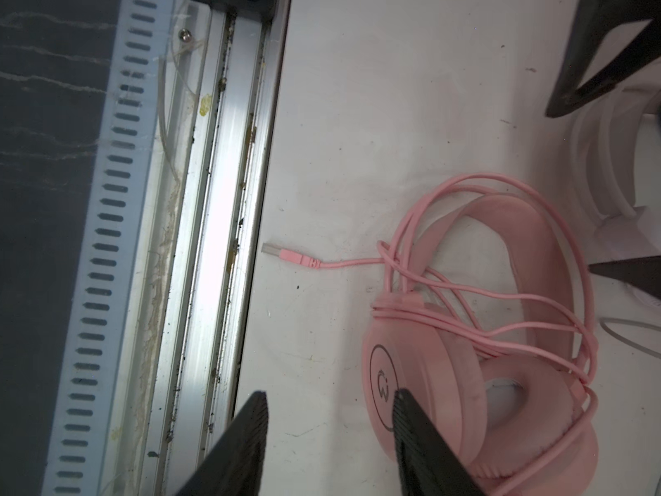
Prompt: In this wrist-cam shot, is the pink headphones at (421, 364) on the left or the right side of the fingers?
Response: right

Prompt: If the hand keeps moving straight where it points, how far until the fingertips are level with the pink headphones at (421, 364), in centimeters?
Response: 5

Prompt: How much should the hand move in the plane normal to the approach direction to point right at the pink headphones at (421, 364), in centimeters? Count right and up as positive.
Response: 5, -4

